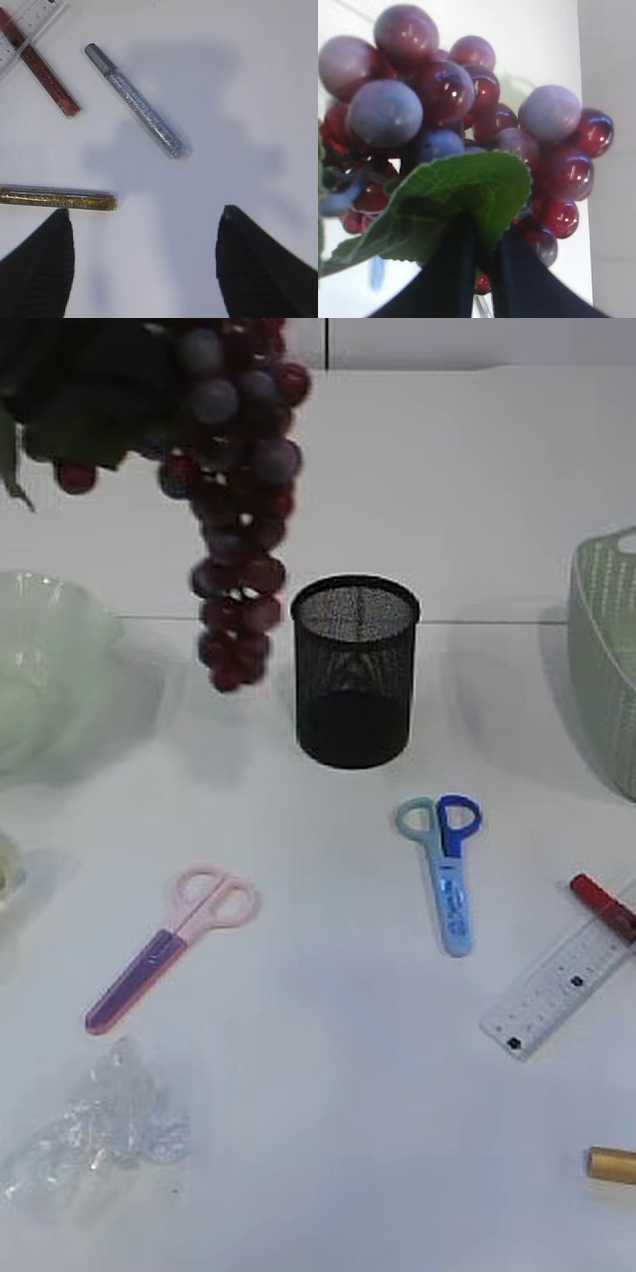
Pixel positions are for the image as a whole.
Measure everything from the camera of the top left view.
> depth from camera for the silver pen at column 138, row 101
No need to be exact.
~30 cm
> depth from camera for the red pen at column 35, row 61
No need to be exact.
~31 cm
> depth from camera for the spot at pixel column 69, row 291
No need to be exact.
~11 cm
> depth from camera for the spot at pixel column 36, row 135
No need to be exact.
~32 cm
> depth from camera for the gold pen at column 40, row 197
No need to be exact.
~30 cm
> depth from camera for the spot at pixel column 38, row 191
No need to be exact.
~30 cm
